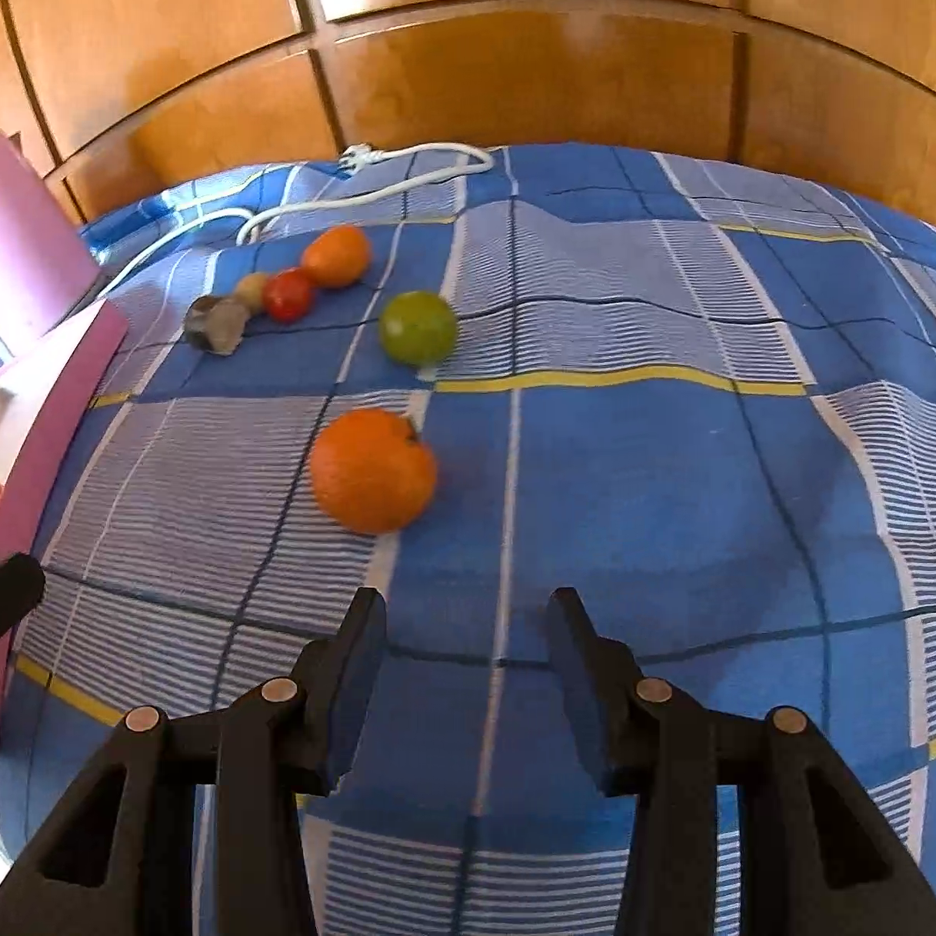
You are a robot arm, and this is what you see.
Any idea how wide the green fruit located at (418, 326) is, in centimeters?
roughly 3.2 centimeters
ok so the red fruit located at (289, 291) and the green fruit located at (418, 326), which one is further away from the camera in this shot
the red fruit
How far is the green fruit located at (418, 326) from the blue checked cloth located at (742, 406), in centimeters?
roughly 13.3 centimeters
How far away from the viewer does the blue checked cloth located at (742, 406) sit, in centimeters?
roughly 16.3 centimeters
